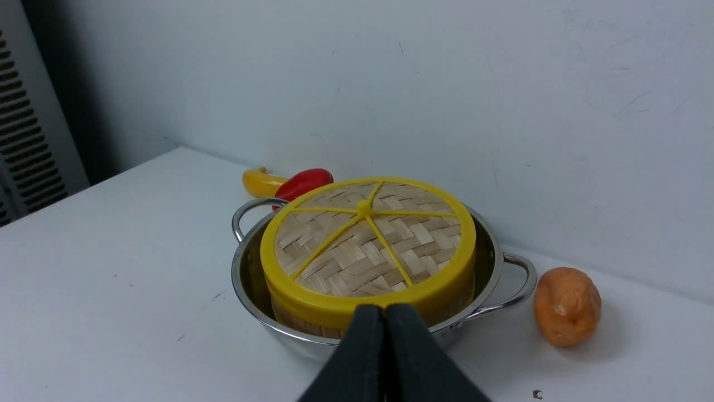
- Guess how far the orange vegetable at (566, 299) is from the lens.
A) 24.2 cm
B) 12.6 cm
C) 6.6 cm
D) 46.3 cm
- D)
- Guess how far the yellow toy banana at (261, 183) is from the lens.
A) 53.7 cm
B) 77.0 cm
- B)
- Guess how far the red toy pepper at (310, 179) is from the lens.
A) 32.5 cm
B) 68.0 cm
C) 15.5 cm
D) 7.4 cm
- B)
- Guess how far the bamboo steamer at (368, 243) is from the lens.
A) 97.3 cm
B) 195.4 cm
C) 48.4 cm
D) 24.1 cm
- C)
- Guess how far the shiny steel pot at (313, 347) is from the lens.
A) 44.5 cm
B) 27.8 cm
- A)
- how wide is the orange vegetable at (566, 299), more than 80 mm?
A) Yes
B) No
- B)
